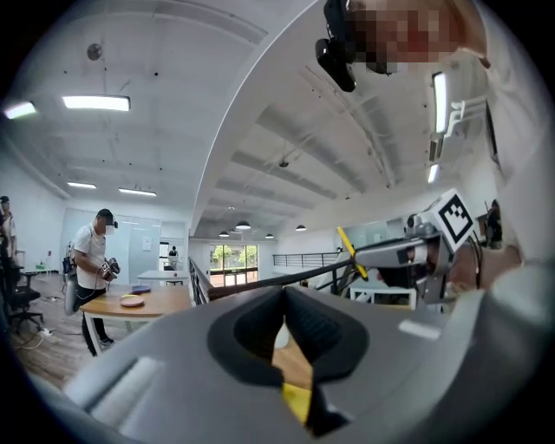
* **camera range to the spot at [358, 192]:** 5.1 m
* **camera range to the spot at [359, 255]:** 0.2 m
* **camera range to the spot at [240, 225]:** 4.6 m
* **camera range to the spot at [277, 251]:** 7.7 m
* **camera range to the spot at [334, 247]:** 6.5 m
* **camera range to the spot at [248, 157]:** 3.5 m
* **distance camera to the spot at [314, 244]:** 7.1 m
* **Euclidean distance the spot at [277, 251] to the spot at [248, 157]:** 5.7 m
